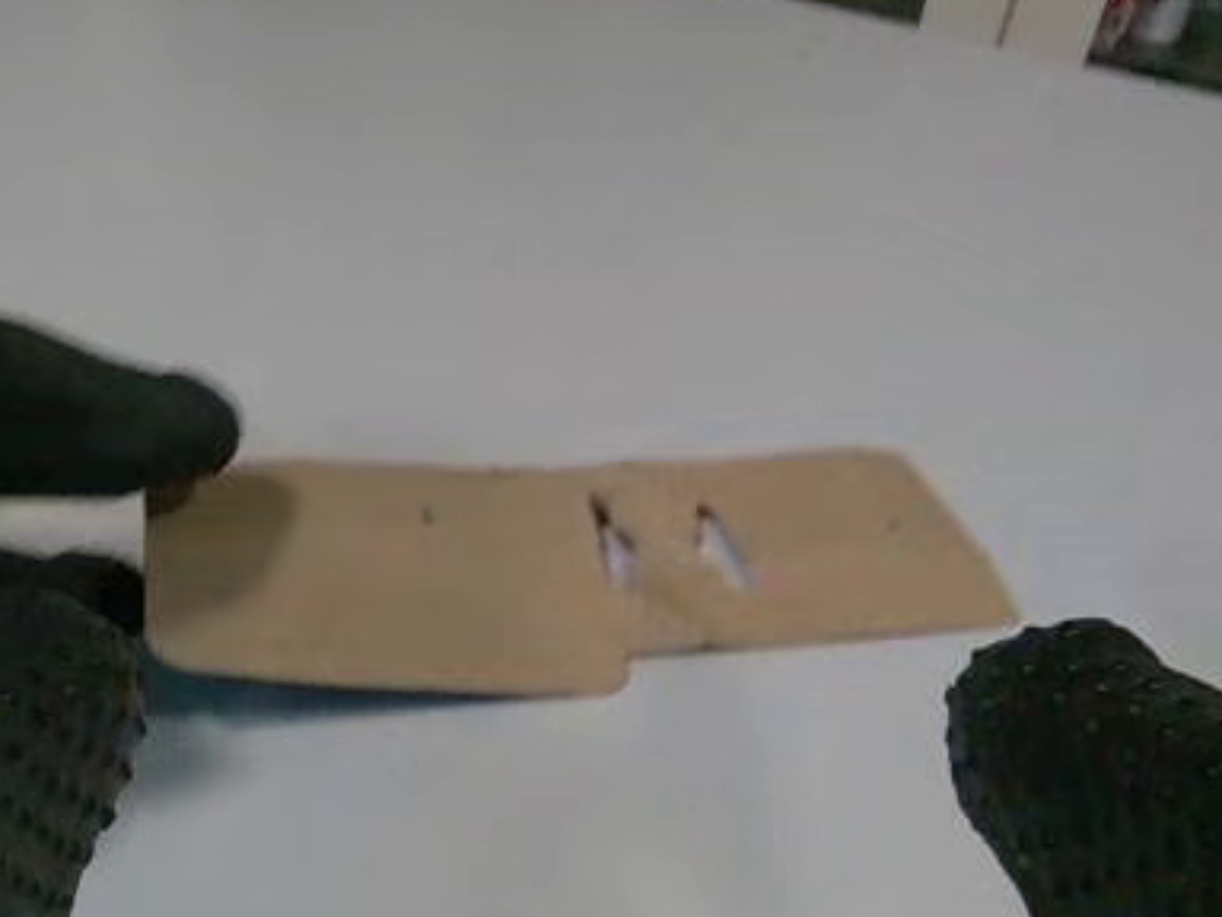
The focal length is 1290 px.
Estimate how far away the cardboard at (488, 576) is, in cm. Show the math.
Real span ≈ 15.4 cm
Edges: (150, 583), (990, 567)
Span in pixels = √((990 - 150)² + (583 - 567)²) = 840 px
Distance from the camera = focal length × real span / span in pixels = 1290 × 15.4 / 840 = 23.6 cm
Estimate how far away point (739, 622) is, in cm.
22.6
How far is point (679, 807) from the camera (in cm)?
19.2
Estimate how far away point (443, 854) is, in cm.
18.2
